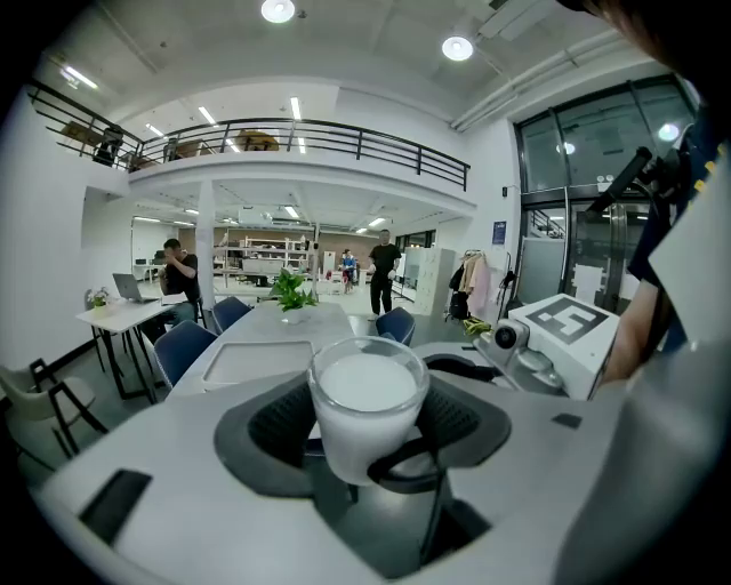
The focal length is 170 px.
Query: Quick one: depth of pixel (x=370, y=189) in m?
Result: 2.88
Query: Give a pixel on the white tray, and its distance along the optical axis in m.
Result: (x=257, y=363), 0.57 metres
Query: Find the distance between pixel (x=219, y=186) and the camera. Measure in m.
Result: 3.02
